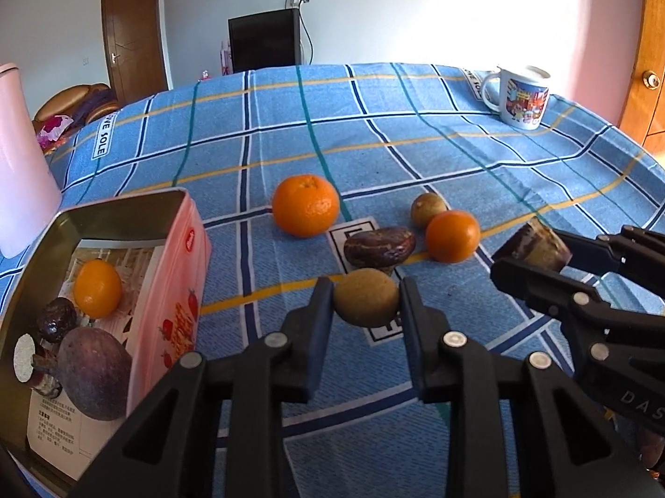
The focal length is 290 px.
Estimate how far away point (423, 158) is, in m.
0.291
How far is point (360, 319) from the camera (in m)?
0.105
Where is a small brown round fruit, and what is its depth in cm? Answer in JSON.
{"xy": [366, 298], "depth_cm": 10.5}
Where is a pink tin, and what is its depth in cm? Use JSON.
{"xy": [175, 263], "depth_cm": 12.3}
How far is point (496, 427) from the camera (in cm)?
4.4
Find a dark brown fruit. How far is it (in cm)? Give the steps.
Location: (380, 247)
Opposite edges: (344, 255), (416, 244)
Apparent size = sqrt((416 - 344)^2 + (255 - 244)^2) = 73 px
Physical size ≈ 4.2 cm
Distance = focal length * physical size / apparent size = 290 * 4.2 / 73 = 16.7 cm
